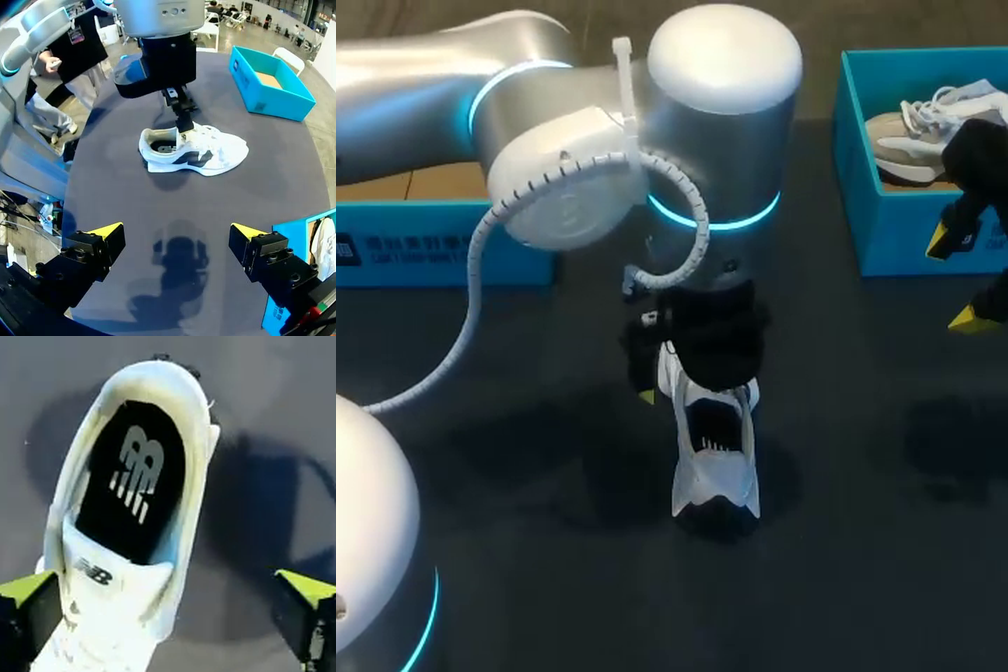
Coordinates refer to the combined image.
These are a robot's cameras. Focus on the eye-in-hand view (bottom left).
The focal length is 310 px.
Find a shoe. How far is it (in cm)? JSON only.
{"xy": [120, 584], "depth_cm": 13.8}
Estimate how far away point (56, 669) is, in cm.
18.1
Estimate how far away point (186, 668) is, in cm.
25.1
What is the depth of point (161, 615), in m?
0.147
